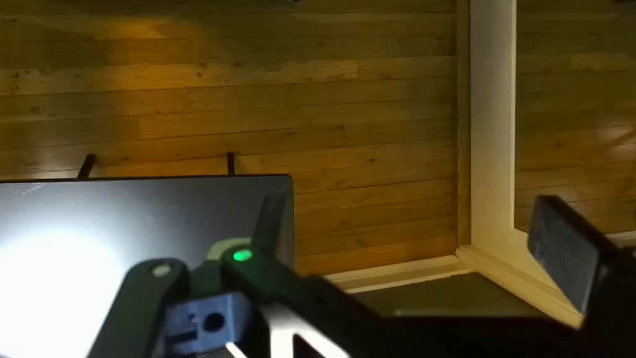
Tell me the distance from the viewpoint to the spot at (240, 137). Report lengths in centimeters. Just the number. 132.6
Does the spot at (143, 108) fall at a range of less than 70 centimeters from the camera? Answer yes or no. No
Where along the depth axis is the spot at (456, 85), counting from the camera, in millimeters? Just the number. 1456
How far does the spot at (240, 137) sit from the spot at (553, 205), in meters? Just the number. 1.224
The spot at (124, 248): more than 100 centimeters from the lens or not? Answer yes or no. No
